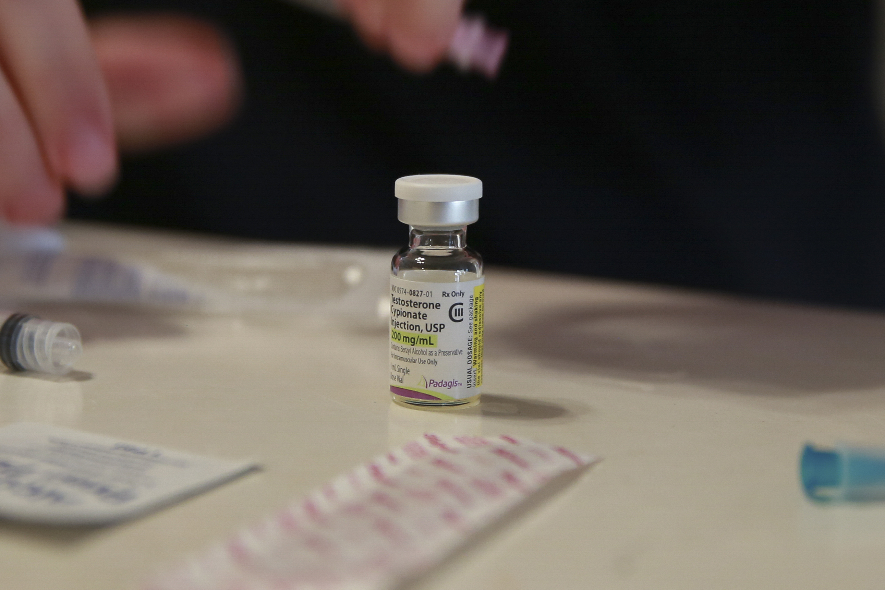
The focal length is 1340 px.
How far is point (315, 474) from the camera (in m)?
0.199
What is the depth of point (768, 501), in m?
0.193
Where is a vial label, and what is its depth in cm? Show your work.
Pixel: (436, 339)
Edges: (435, 400), (437, 283)
Size in the image = sqrt((437 - 435)^2 + (400 - 283)^2) = 117 px
Actual size ≈ 1.9 cm
Depth = focal length * actual size / size in the image = 1340 * 1.9 / 117 = 21.8 cm
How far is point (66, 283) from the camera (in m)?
0.294
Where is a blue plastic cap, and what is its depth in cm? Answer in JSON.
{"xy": [820, 473], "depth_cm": 19.0}
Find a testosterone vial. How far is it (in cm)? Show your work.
Pixel: (437, 295)
Edges: (435, 408), (439, 174)
Size in the image = sqrt((439 - 435)^2 + (408 - 174)^2) = 234 px
Actual size ≈ 3.8 cm
Depth = focal length * actual size / size in the image = 1340 * 3.8 / 234 = 21.8 cm
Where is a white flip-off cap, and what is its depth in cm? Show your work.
Pixel: (438, 200)
Edges: (397, 197), (478, 200)
Size in the image = sqrt((478 - 397)^2 + (200 - 197)^2) = 81 px
Actual size ≈ 1.3 cm
Depth = focal length * actual size / size in the image = 1340 * 1.3 / 81 = 21.5 cm
